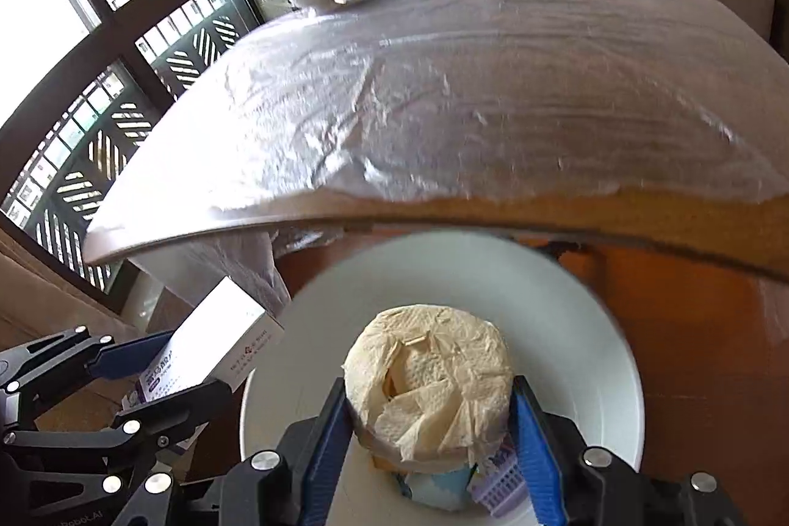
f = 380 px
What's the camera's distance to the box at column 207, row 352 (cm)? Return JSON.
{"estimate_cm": 14.3}

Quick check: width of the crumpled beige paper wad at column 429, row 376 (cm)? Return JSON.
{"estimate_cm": 4.8}

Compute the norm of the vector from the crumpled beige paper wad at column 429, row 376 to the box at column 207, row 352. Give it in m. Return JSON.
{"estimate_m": 0.104}

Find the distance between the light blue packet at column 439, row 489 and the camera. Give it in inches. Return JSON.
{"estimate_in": 15.0}

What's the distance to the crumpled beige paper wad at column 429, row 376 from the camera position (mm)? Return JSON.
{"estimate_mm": 106}

